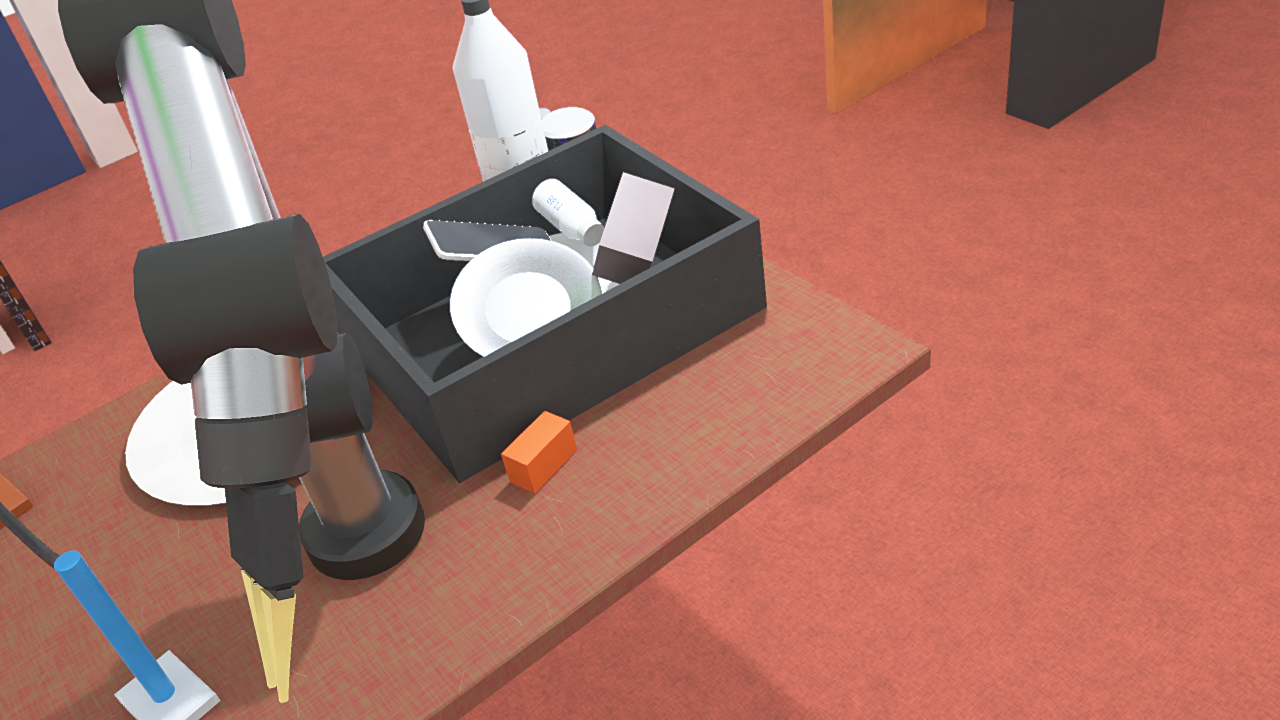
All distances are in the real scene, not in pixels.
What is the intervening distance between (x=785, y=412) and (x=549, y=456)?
243 millimetres

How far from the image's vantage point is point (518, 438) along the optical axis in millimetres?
1119

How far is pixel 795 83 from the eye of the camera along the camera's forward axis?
336.4 centimetres

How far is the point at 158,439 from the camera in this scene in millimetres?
1244

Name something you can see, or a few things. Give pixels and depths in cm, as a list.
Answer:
- plate (518, 291): 124.4 cm
- block (632, 229): 119.6 cm

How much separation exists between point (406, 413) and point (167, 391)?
0.309 meters

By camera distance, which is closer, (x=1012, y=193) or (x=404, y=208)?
(x=1012, y=193)

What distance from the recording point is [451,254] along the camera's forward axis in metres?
1.244

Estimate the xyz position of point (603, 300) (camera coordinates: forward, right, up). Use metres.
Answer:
(1.138, -0.037, 0.060)

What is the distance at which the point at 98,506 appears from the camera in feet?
3.910

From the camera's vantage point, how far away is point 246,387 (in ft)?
2.250

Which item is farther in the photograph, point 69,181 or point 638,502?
point 69,181

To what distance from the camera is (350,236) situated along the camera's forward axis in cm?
307.0

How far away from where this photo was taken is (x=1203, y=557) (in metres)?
1.918

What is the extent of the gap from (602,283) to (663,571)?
862 mm

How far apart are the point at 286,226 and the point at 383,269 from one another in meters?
0.631

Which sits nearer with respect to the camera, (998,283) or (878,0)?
(998,283)

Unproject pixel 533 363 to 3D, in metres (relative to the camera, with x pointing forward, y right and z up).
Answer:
(1.121, -0.105, -0.003)
